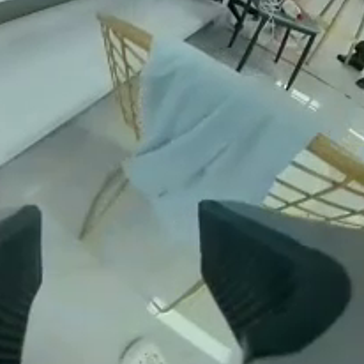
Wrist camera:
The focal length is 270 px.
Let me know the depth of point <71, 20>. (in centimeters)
103.1 cm.
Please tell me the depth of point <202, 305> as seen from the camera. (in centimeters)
83.0 cm.
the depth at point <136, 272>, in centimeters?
81.8 cm.
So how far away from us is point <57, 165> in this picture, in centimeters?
86.6 cm.
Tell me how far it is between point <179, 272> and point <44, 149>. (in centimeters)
59.6 cm.
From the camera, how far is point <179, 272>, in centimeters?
85.9 cm.
